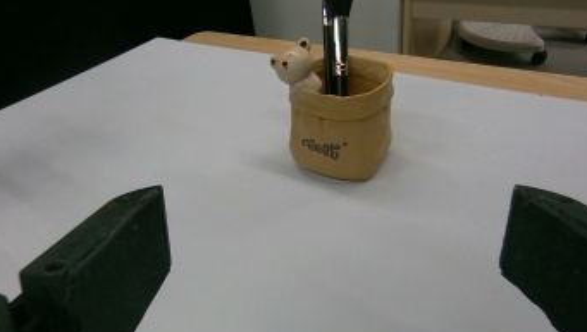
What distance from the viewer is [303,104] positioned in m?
0.27

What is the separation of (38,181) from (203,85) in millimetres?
218

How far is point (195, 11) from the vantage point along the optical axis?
1.58 metres

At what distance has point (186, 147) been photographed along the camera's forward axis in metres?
0.38

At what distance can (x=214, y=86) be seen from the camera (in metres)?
0.48

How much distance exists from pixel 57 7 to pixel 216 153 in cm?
117.1

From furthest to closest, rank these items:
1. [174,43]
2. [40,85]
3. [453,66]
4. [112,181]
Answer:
[40,85]
[174,43]
[453,66]
[112,181]

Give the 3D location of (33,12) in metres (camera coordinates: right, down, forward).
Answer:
(-0.779, -0.459, 1.142)

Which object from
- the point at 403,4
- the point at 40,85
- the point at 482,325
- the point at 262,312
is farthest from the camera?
the point at 403,4

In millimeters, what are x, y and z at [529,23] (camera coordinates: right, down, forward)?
(803, -486, 1264)

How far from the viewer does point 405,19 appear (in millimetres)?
1450

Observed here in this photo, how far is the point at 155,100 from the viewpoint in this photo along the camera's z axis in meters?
0.47

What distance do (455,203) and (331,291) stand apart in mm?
113

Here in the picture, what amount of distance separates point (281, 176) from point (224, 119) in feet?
0.41

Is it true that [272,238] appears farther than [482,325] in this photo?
Yes

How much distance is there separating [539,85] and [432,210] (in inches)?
10.15

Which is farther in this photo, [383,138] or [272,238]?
[383,138]

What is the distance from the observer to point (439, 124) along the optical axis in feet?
1.13

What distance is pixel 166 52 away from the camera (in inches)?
24.21

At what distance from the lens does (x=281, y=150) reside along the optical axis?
0.35 metres

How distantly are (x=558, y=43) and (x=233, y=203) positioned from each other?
6.698 ft

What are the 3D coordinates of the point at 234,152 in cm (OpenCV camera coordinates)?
(-5.5, -1.3, 35.7)

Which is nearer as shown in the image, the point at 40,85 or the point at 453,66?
the point at 453,66
